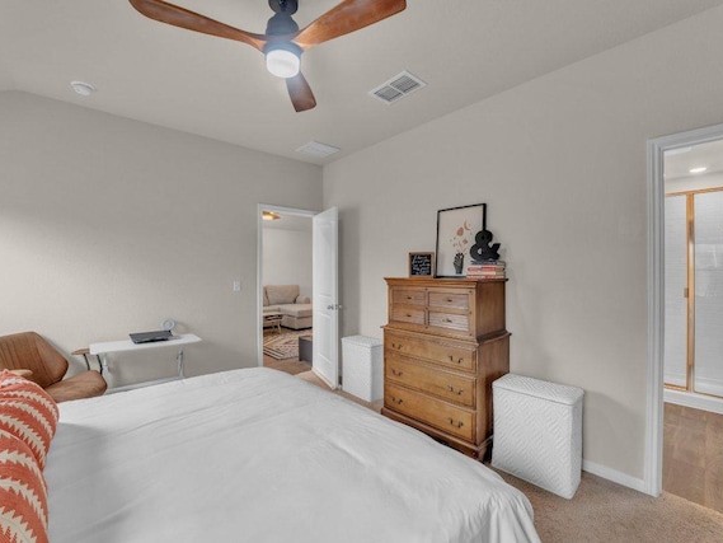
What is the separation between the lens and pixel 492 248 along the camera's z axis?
271cm

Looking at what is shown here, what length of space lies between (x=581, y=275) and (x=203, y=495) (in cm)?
248

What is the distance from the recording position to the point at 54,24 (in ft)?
6.42

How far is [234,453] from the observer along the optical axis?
1.26 meters

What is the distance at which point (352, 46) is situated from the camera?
2162 mm

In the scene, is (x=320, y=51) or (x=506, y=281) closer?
(x=320, y=51)

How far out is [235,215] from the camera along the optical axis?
388cm

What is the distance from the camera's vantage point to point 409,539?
0.87 metres

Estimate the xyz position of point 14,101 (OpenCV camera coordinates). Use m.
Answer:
(-2.81, -1.38, 2.75)

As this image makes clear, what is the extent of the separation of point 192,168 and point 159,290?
4.31ft

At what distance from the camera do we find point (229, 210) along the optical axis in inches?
151

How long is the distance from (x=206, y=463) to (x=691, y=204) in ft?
15.7

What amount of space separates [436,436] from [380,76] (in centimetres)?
275

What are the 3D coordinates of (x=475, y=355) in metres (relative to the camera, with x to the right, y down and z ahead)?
(0.81, 0.59, 2.40)

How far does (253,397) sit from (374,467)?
88cm

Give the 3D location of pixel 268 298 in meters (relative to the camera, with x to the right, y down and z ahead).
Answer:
(-2.17, 0.62, 7.97)

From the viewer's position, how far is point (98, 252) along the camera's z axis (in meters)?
3.09

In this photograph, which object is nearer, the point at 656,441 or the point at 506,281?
the point at 656,441

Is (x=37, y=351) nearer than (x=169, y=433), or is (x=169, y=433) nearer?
(x=169, y=433)

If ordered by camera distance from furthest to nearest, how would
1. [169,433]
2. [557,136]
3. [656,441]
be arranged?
1. [557,136]
2. [656,441]
3. [169,433]

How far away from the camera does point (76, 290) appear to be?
9.84ft

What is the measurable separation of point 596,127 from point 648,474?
2.22m

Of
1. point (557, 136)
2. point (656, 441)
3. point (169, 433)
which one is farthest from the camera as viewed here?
point (557, 136)
